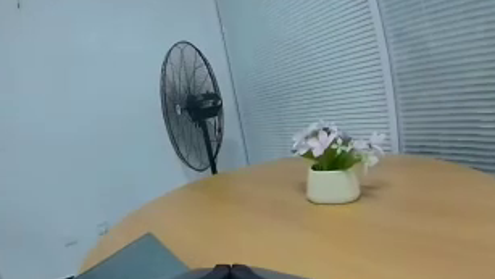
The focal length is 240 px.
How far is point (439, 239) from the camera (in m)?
0.301
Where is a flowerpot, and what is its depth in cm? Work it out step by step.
Position in the image: (328, 186)
Edges: (306, 186), (358, 185)
Span in the image = √((358 − 306)² + (186 − 185)²) = 52 px
Actual span ≈ 11.5 cm
Distance from the camera = focal length × actual span ÷ span in the image = 240 × 11.5 ÷ 52 = 53.1 cm
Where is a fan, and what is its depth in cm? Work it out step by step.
Position in the image: (191, 100)
Edges: (191, 44), (191, 166)
Span in the image = 166 − 44 = 122 px
Actual span ≈ 76.1 cm
Distance from the camera = focal length × actual span ÷ span in the image = 240 × 76.1 ÷ 122 = 149.7 cm
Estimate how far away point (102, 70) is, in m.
1.496
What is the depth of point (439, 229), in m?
0.323
